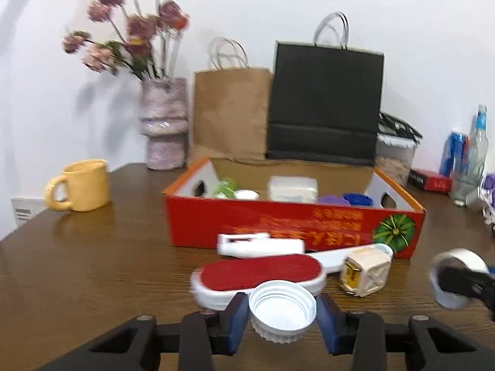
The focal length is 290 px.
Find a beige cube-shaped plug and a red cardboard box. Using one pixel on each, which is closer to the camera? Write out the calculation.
Beige cube-shaped plug: pixel (367, 278), depth ≈ 28.5 cm
Red cardboard box: pixel (293, 228), depth ≈ 34.4 cm
Depths: 28.5 < 34.4
Closer to the camera: beige cube-shaped plug
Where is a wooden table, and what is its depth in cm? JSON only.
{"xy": [71, 261], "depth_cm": 30.4}
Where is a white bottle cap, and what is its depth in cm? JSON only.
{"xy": [282, 313], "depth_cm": 14.0}
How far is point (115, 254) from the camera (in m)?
0.330
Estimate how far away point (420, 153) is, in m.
0.740
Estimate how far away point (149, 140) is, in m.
0.668
